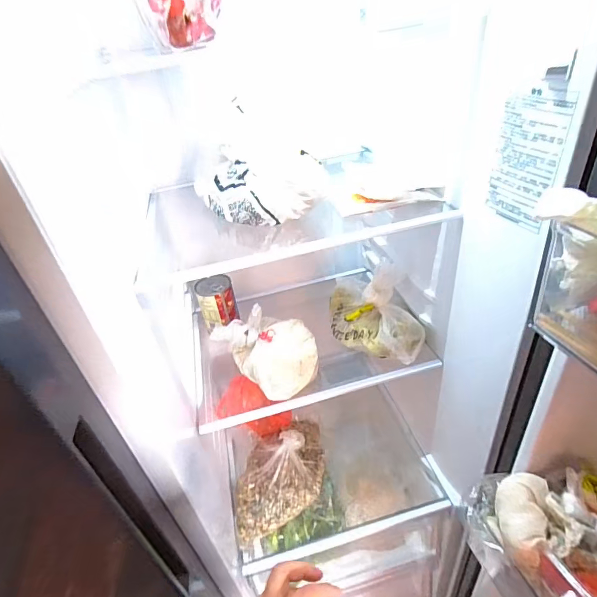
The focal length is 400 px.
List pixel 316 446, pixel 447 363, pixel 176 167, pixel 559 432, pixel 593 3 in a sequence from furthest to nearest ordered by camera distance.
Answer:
1. pixel 316 446
2. pixel 176 167
3. pixel 447 363
4. pixel 559 432
5. pixel 593 3

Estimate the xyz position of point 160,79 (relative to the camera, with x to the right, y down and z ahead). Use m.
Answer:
(-0.232, -0.369, 0.674)

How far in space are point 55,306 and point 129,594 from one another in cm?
124.8

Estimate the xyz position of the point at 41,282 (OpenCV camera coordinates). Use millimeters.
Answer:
(-203, -13, 315)

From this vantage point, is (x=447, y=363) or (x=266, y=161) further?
(x=447, y=363)

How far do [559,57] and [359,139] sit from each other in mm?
453

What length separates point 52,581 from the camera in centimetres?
120.4

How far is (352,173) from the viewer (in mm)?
632

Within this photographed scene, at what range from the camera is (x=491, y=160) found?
0.454 meters

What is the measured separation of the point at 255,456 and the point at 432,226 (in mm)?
598

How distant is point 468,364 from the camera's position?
0.624m

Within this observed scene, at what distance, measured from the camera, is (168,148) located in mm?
734

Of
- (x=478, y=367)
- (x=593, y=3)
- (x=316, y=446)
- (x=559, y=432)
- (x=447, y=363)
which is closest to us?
(x=593, y=3)

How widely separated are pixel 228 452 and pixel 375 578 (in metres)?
0.570

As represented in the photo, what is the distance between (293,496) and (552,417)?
496 mm

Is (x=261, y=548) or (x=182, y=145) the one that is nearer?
(x=182, y=145)

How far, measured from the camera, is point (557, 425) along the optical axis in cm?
48.4

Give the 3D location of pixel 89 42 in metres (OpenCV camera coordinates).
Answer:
(-0.305, -0.372, 0.582)

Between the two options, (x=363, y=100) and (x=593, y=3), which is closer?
(x=593, y=3)

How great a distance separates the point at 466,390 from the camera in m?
0.656

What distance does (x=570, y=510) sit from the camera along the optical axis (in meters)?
0.426

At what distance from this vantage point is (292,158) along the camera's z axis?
24.49 inches

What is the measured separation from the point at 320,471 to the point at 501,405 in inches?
15.80
